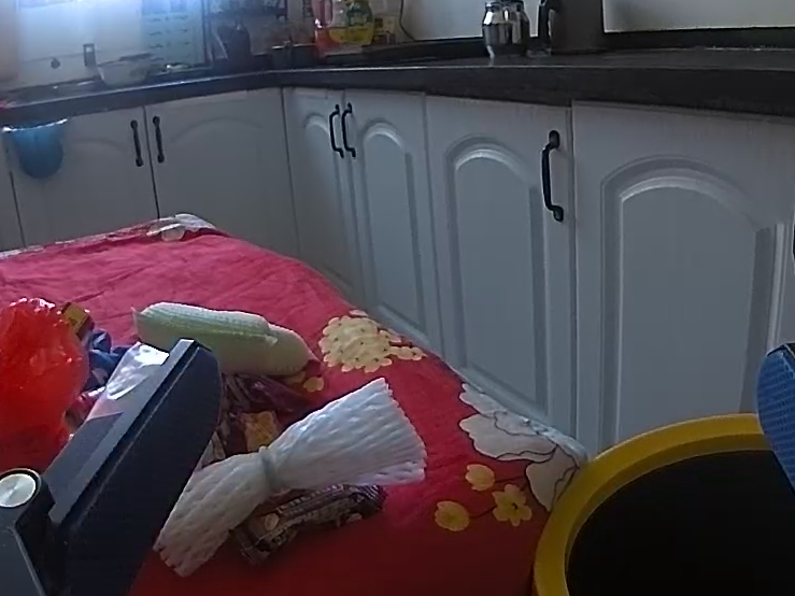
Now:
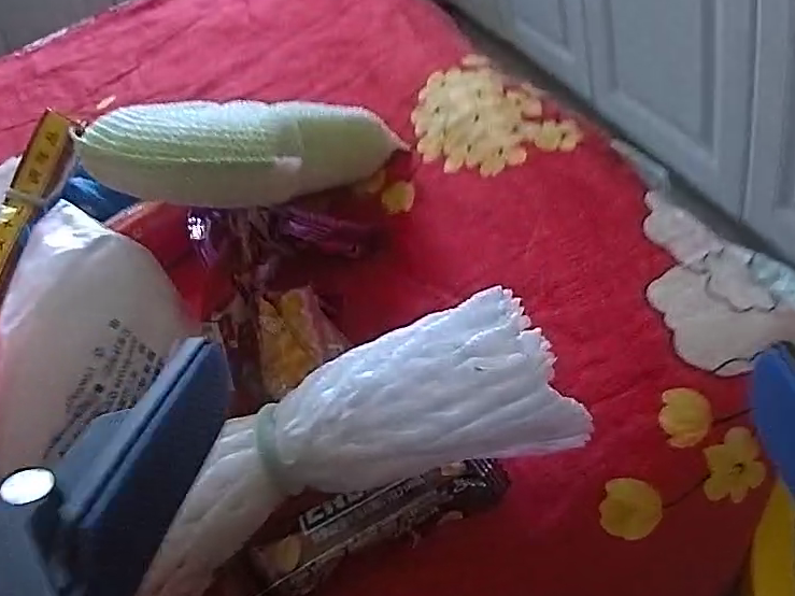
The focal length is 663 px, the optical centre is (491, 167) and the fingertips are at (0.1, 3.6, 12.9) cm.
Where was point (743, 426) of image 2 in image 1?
[514, 484]
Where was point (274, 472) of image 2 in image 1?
[269, 472]
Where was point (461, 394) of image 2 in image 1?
[369, 425]
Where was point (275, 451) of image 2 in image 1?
[271, 460]
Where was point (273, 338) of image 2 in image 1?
[255, 433]
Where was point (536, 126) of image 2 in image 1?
[397, 348]
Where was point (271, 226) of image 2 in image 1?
[245, 385]
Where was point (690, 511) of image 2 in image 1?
[485, 523]
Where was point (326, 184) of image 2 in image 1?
[274, 371]
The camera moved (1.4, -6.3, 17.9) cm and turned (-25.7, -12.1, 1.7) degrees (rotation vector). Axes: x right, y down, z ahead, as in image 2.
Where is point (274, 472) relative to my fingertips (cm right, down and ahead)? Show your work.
In image 1: (269, 472)
Lens distortion: too large to triangulate
Estimated depth ~ 13.8 cm
Right of the camera ~ -5.1 cm
Down from the camera ~ 7.2 cm
Offset = (right, down, depth) - fingertips = (-5.1, 7.2, 13.8) - (0.1, 3.6, 12.9) = (-5.2, 3.6, 0.9) cm
Between the fingers? no
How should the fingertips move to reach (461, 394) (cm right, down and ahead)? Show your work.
In image 1: (369, 425)
Lens distortion: too large to triangulate
Estimated depth ~ 12.3 cm
Right of the camera ~ -0.6 cm
Down from the camera ~ 4.4 cm
Offset = (right, down, depth) - fingertips = (-0.6, 4.4, 12.3) - (0.1, 3.6, 12.9) = (-0.7, 0.8, -0.6) cm
Between the fingers? yes
